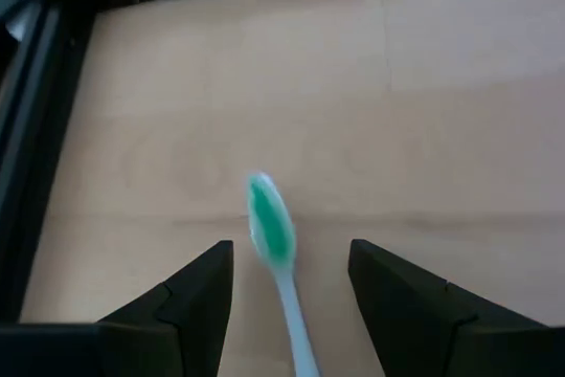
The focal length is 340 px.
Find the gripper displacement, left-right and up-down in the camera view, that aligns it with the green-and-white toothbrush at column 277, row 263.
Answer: 0.4 centimeters left and 0.1 centimeters down.
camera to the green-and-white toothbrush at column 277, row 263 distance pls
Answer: 10.5 centimeters.
